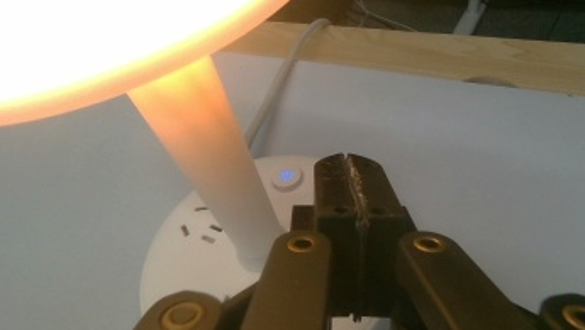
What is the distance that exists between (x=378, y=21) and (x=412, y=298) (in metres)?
1.49

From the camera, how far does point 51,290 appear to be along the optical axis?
0.21m

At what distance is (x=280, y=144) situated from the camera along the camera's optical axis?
24.9 centimetres

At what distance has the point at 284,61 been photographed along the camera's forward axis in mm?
311

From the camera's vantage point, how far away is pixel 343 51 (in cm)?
34.0

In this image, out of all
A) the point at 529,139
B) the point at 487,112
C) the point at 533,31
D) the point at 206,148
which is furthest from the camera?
the point at 533,31

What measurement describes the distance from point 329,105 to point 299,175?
9.8 centimetres

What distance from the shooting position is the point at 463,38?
32.6cm

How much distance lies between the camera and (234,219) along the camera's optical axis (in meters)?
0.13

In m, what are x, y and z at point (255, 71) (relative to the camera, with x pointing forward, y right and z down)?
(0.317, -0.031, -0.079)

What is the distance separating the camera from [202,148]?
10.4 centimetres

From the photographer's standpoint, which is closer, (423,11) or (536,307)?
(536,307)

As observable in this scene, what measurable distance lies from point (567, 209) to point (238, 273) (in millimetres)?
162

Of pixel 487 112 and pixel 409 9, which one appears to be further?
pixel 409 9

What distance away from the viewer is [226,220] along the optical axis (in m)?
0.13

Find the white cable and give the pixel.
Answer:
(275,90)

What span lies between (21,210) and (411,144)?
0.861 ft

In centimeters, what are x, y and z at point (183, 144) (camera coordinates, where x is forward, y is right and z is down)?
(10.2, -3.0, -0.6)
